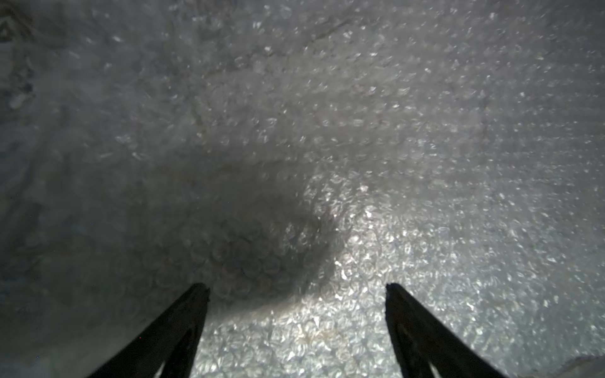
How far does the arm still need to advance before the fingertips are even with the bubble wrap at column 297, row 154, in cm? ~5.3 centimetres
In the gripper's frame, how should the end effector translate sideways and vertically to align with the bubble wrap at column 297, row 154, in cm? left: 0.1 centimetres, then up: 4.5 centimetres
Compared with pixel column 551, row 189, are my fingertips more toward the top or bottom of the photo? bottom
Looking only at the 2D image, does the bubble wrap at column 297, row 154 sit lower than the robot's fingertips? no
